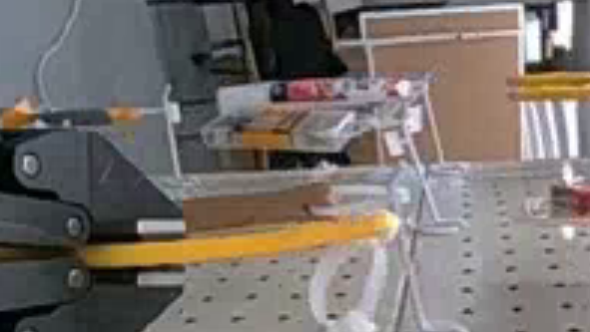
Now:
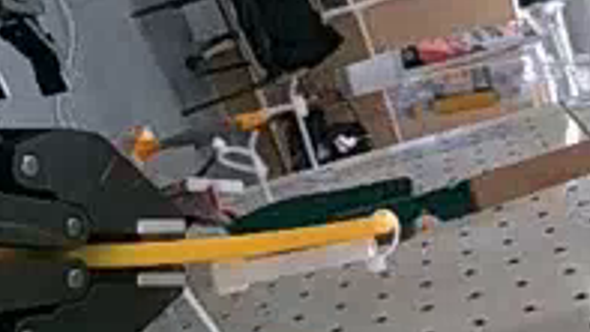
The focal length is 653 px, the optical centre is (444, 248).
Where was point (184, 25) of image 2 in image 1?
[201, 22]
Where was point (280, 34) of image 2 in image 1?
[284, 52]
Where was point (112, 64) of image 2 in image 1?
[112, 42]
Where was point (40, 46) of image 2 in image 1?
out of view
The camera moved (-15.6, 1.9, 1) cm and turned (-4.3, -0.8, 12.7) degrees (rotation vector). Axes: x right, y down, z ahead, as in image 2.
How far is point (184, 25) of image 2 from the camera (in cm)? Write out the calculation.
Same point in image 1: (201, 22)
Lens distortion: small
Corrected for the turn = (201, 22) rotated by (4.3, 0.8, -12.7) degrees = (155, 27)
Parallax in x = 155 - 184 = -29 px
Pixels from centre = 155 - 444 = -289 px
Depth = (focal length * move right - pixels from centre * move ahead) / parallax = (653 * (-15.6) - (-289) * 1) / (-29) = (-10186.8 - (-289)) / (-29) = -9897.8 / (-29) = 341.3 cm
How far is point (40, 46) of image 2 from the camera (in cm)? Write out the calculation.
Same point in image 1: out of view, so can't triangulate
Depth ≈ 59.9 cm
